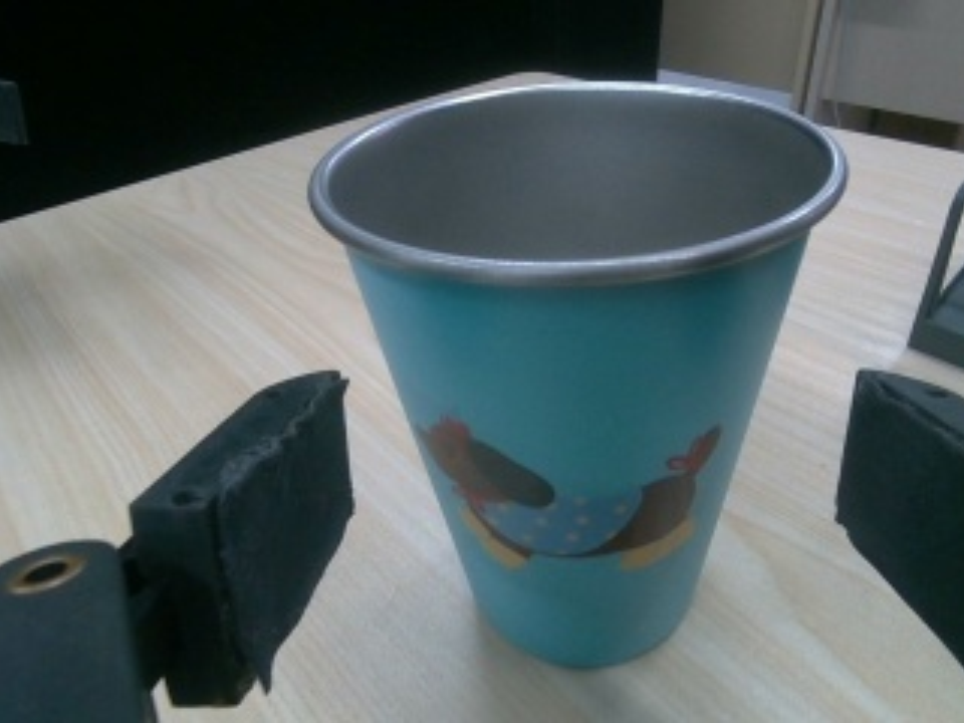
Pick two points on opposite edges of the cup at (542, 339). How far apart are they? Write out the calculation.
True span: about 7.1 cm
Edge pixels: (354, 270), (749, 416)
Apparent span = sqrt((749 - 354)^2 + (416 - 270)^2) = 421 px
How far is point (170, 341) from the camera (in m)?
0.280
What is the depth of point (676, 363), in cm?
9.4
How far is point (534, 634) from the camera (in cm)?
14.9
